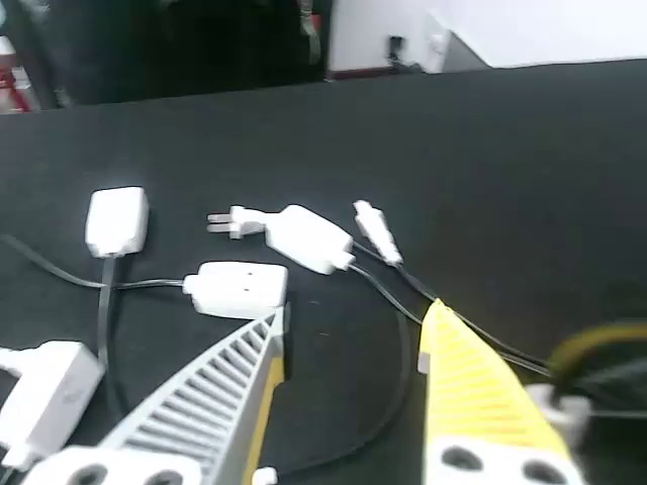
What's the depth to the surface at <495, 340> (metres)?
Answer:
0.276
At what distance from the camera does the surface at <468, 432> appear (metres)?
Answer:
0.085
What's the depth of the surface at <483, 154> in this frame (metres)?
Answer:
0.398
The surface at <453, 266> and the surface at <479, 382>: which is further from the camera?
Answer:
surface at <453, 266>
